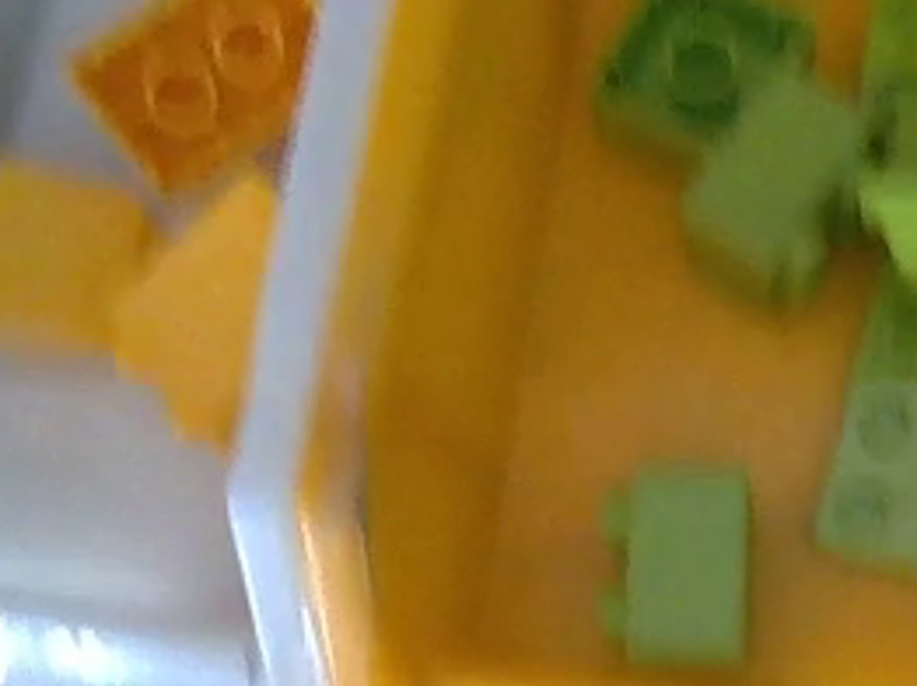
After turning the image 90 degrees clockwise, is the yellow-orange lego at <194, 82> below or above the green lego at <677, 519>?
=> Above.
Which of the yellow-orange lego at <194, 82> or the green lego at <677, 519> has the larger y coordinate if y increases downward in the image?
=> The green lego.
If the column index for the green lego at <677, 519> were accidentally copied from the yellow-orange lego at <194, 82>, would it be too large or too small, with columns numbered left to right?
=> Too small.
